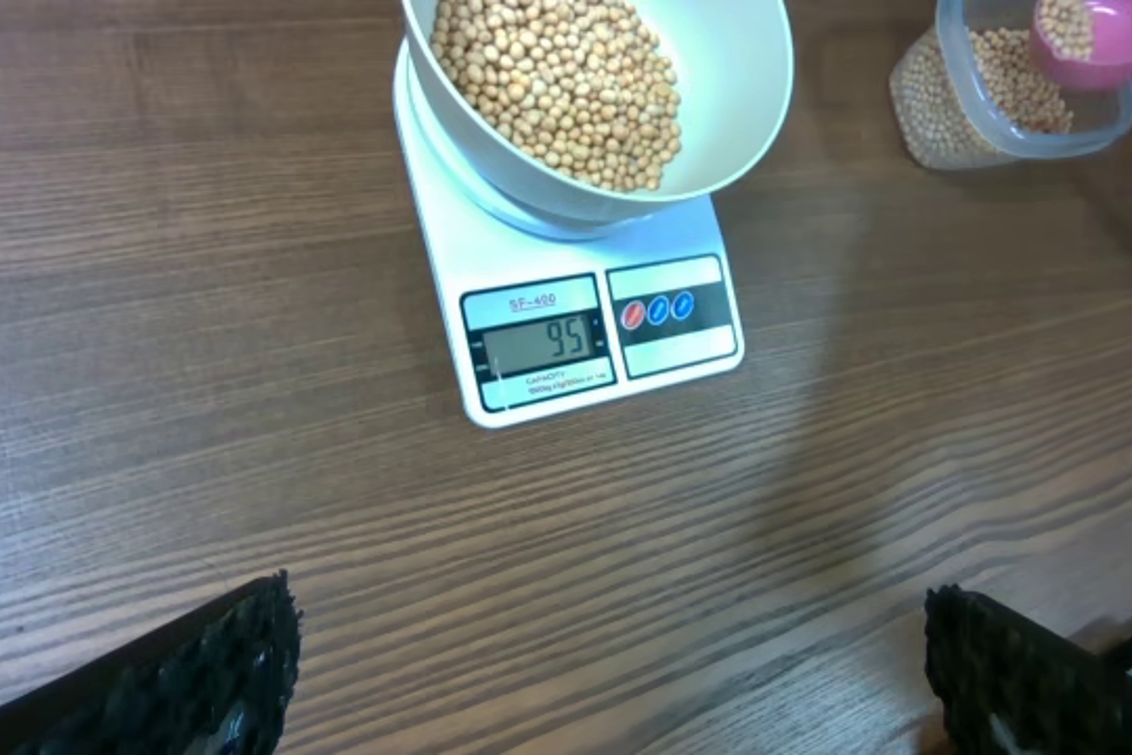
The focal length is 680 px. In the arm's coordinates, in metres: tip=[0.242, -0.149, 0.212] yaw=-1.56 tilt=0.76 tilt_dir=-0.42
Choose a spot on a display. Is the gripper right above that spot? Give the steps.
Display: pixel (550, 342)
Going straight down, the gripper lands at: (437, 555)
Error right in the picture: about 0.042 m
Error up in the picture: about 0.097 m
Picture right, in the arm's axes = (cos(yaw), sin(yaw)) = (cos(-1.56), sin(-1.56)) = (0.011, -1.000)
Picture up, in the arm's axes = (-sin(yaw), cos(yaw)) = (1.000, 0.011)
Move = error right * picture right + error up * picture up = 0.042 * (0.011, -1.000) + 0.097 * (1.000, 0.011) = (0.097, -0.041) m
New position = tip + move = (0.242, -0.149) + (0.097, -0.041) = (0.339, -0.190) m
Length of the move = sqrt(0.097^2 + (-0.041)^2) = 0.105 m
Lined up (within 0.02 m)? 0.105 >= 0.02, so no
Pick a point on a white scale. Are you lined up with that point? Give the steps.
White scale: pixel (592, 315)
Going straight down, the gripper lands at: (437, 555)
Error right in the picture: about 0.062 m
Error up in the picture: about 0.112 m
Picture right, in the arm's axes = (cos(yaw), sin(yaw)) = (cos(-1.56), sin(-1.56)) = (0.011, -1.000)
Picture up, in the arm's axes = (-sin(yaw), cos(yaw)) = (1.000, 0.011)
Move = error right * picture right + error up * picture up = 0.062 * (0.011, -1.000) + 0.112 * (1.000, 0.011) = (0.113, -0.061) m
New position = tip + move = (0.242, -0.149) + (0.113, -0.061) = (0.355, -0.210) m
Length of the move = sqrt(0.113^2 + (-0.061)^2) = 0.128 m
Lined up (within 0.02 m)? 0.128 >= 0.02, so no
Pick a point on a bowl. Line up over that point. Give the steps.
Bowl: pixel (726, 45)
Going straight down, the gripper lands at: (437, 555)
Error right in the picture: about 0.108 m
Error up in the picture: about 0.236 m
Picture right, in the arm's axes = (cos(yaw), sin(yaw)) = (cos(-1.56), sin(-1.56)) = (0.011, -1.000)
Picture up, in the arm's axes = (-sin(yaw), cos(yaw)) = (1.000, 0.011)
Move = error right * picture right + error up * picture up = 0.108 * (0.011, -1.000) + 0.236 * (1.000, 0.011) = (0.237, -0.105) m
New position = tip + move = (0.242, -0.149) + (0.237, -0.105) = (0.479, -0.254) m
Length of the move = sqrt(0.237^2 + (-0.105)^2) = 0.259 m
Lined up to begin with (within 0.02 m)? 0.259 >= 0.02, so no
